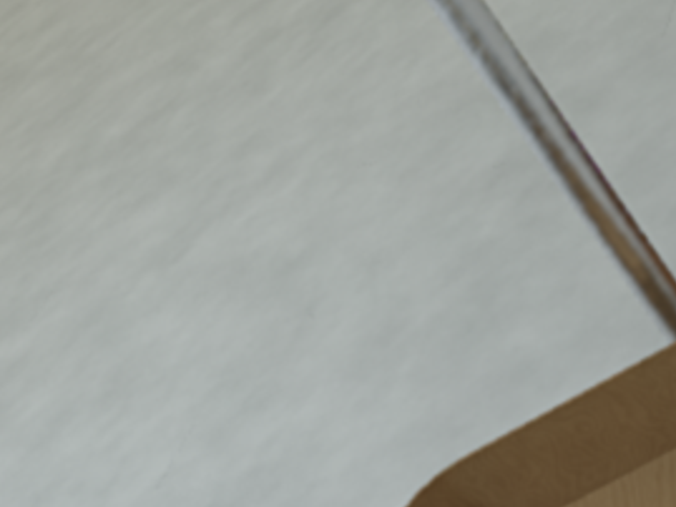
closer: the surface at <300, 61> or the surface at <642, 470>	The surface at <642, 470>
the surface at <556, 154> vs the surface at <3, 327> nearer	The surface at <556, 154>
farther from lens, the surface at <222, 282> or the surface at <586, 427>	The surface at <222, 282>
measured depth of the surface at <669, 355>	67.0 cm
